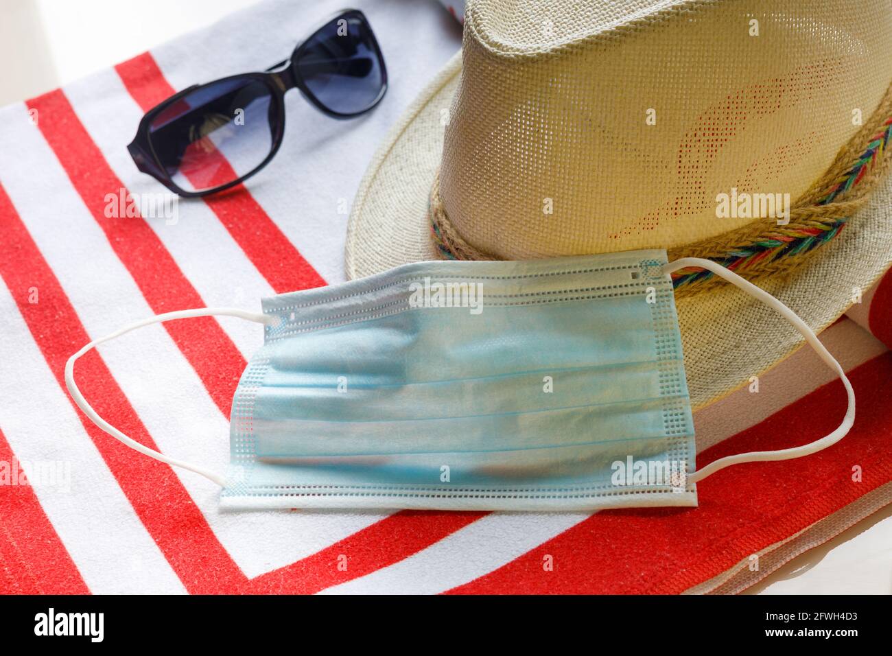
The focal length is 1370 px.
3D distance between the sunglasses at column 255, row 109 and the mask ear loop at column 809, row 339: 301mm.
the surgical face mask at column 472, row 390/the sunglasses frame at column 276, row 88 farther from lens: The sunglasses frame.
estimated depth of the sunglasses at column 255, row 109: 678mm.
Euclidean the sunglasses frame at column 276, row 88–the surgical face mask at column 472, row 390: 221mm.
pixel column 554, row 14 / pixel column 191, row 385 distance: 218mm.
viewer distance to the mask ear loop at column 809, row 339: 524mm.
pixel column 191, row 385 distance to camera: 587mm.
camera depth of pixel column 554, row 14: 522mm.
